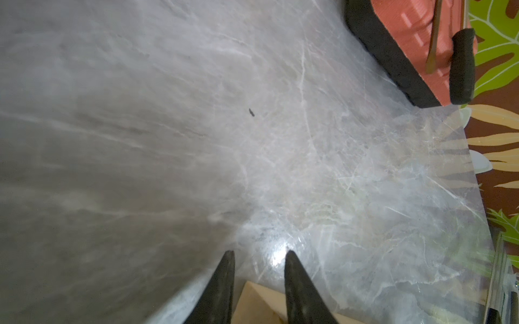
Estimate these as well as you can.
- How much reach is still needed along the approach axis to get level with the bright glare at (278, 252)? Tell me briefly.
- 2.6 cm.
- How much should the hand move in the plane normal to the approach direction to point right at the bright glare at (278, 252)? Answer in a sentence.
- Move 1.4 cm right and 2.5 cm down.
